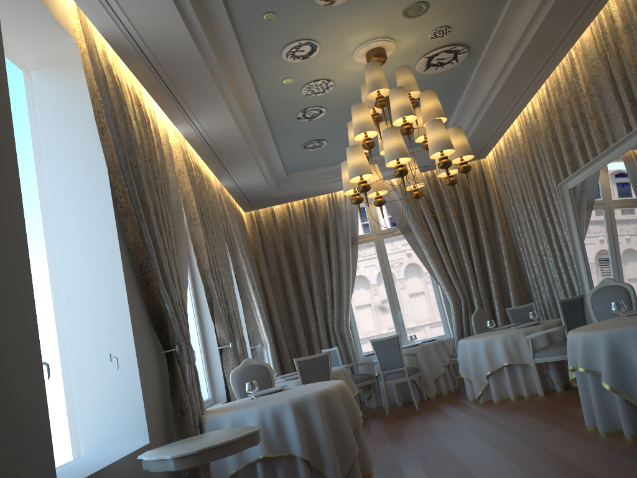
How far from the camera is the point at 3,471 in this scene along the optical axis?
2490 millimetres

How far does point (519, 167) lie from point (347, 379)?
4.97 meters

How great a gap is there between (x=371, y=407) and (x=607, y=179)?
5.11 meters

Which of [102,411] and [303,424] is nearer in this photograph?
[102,411]

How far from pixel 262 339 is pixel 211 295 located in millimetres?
2760

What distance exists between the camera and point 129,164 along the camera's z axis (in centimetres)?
470

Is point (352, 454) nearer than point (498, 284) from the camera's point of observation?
Yes

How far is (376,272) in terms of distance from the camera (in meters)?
17.6

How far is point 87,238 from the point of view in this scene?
453 centimetres

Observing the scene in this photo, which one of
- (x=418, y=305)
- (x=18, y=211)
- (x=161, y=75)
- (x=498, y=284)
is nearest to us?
(x=18, y=211)

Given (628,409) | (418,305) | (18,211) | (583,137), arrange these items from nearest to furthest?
1. (18,211)
2. (628,409)
3. (583,137)
4. (418,305)

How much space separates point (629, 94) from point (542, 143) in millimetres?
2389

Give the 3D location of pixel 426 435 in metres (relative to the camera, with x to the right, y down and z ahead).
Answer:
(1.18, 2.14, 6.01)

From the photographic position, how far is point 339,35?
19.3 ft

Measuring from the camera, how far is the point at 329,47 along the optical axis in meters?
6.07

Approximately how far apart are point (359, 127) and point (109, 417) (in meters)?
3.61

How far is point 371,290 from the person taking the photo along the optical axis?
17544 millimetres

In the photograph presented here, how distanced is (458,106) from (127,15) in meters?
5.57

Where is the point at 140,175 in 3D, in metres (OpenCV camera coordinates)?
(-1.58, -0.56, 4.89)

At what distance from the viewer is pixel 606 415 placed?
4520 mm

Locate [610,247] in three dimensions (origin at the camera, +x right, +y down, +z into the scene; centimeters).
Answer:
(350, 10, 661)

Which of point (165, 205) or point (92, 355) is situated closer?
point (92, 355)

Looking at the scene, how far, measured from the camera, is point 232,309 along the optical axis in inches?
293
